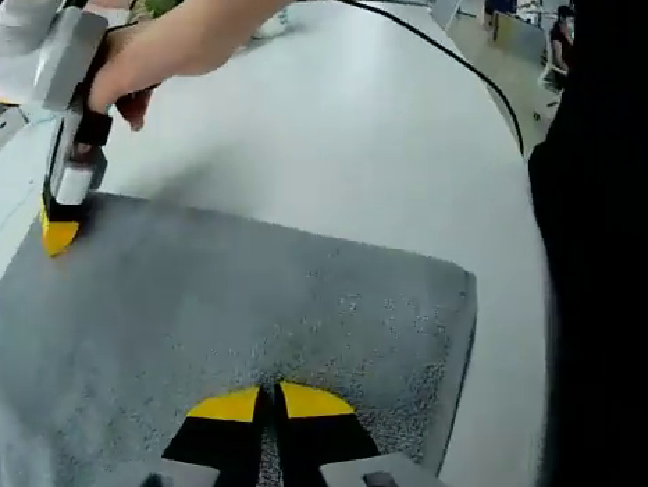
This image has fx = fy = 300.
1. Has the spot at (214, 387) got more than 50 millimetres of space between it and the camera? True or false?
True
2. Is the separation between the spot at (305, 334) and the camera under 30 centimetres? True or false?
True
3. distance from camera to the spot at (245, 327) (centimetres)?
13.0
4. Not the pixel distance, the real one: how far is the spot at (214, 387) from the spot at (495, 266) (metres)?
0.166
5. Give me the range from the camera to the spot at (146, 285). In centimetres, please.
14.4
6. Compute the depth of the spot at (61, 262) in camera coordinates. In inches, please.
6.2
